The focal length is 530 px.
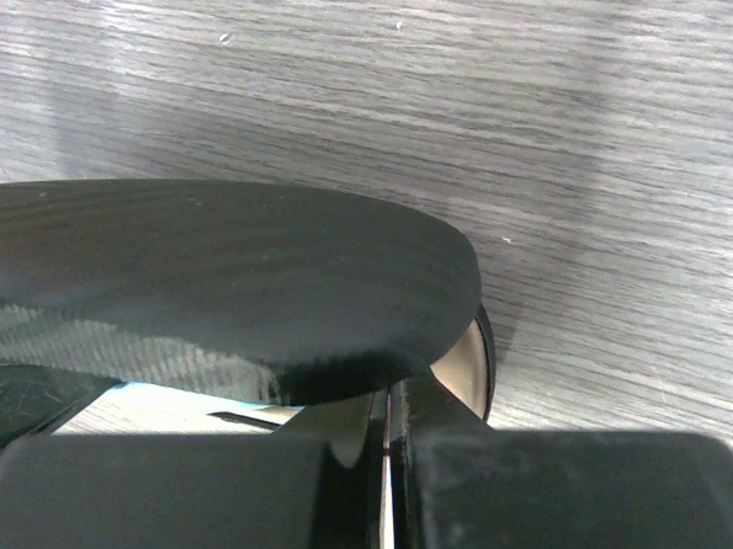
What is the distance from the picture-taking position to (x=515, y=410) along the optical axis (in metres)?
0.146

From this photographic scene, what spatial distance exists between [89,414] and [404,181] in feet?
0.649

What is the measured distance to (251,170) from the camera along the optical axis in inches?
5.96

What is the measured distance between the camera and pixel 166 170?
165 millimetres

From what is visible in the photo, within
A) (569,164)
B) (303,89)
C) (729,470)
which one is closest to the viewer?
(729,470)

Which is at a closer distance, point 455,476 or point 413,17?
point 455,476

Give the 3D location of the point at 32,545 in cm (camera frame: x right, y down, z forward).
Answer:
(-1.9, 1.5, 3.0)

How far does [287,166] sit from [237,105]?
2.1 centimetres

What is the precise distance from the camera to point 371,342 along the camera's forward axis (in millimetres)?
99

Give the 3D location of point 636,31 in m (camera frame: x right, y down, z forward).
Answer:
(0.051, -0.046, 0.098)

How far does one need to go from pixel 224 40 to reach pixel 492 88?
0.070 meters

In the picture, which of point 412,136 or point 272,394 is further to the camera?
point 412,136

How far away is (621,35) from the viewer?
100mm

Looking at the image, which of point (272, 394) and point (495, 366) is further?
point (495, 366)

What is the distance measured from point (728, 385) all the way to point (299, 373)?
0.099m

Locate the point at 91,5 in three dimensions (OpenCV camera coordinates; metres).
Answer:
(-0.076, -0.075, 0.152)

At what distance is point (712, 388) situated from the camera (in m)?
0.119

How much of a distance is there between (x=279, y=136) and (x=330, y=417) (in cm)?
8.4

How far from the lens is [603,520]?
0.096 ft

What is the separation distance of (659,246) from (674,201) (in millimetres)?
10

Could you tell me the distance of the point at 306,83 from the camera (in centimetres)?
13.3

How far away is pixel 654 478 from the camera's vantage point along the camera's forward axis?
0.100ft

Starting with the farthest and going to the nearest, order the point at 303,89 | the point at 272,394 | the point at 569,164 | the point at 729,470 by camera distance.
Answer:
the point at 303,89
the point at 569,164
the point at 272,394
the point at 729,470
